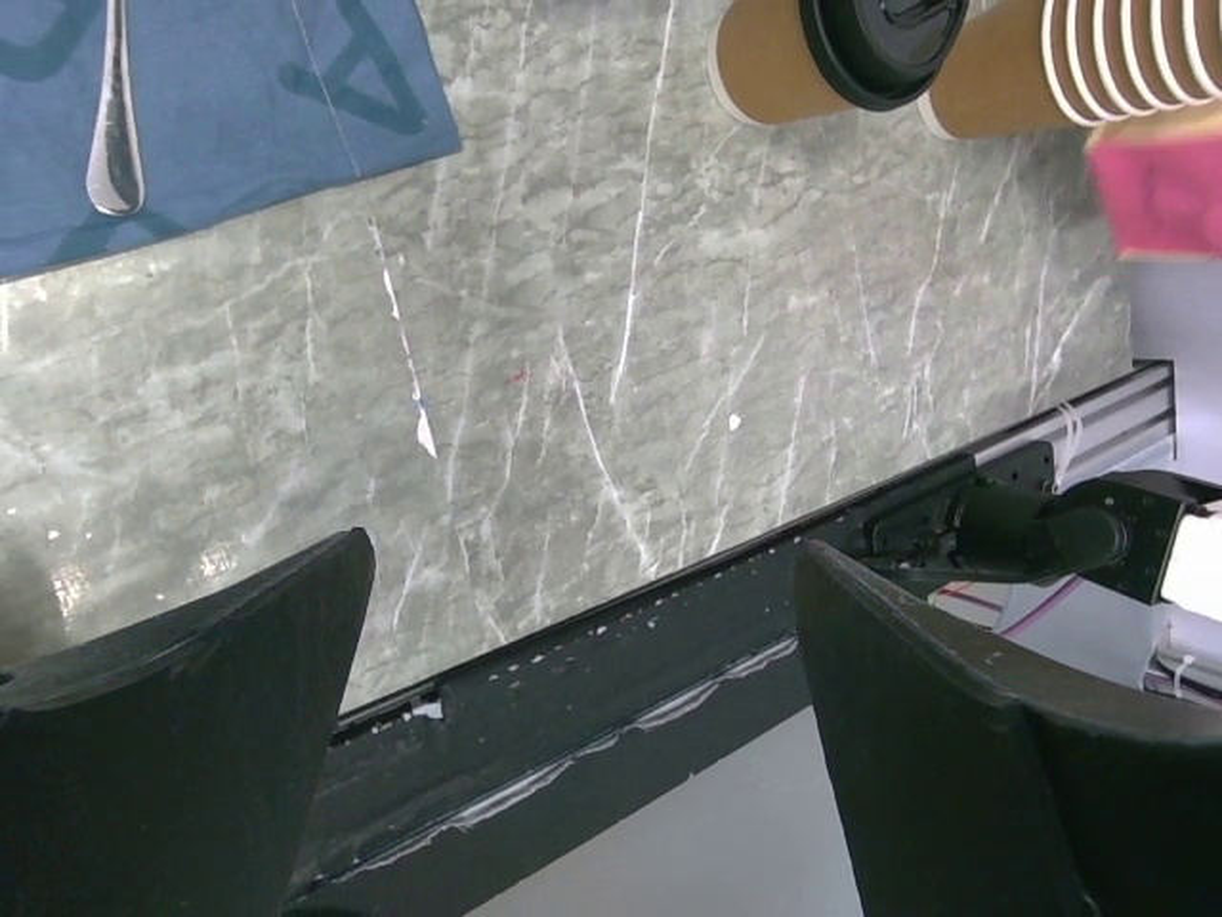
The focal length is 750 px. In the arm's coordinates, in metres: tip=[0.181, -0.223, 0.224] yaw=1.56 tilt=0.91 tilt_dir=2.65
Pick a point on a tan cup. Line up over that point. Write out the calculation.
Tan cup: at (766, 77)
Where the gripper would land: (351, 457)
Offset right in the picture ~ 0.185 m
Offset up in the picture ~ 0.184 m
Picture right, in the arm's axes = (cos(yaw), sin(yaw)) = (cos(1.56), sin(1.56)) = (0.011, 1.000)
Picture up, in the arm's axes = (-sin(yaw), cos(yaw)) = (-1.000, 0.011)
Move = offset right * picture right + offset up * picture up = 0.185 * (0.011, 1.000) + 0.184 * (-1.000, 0.011) = (-0.182, 0.187) m
Goal = tip + move = (0.181, -0.223) + (-0.182, 0.187) = (-0.001, -0.036) m
Distance to move = sqrt((-0.182)**2 + 0.187**2) = 0.261 m
Lined up already (within 0.02 m)? 0.261 >= 0.02, so no
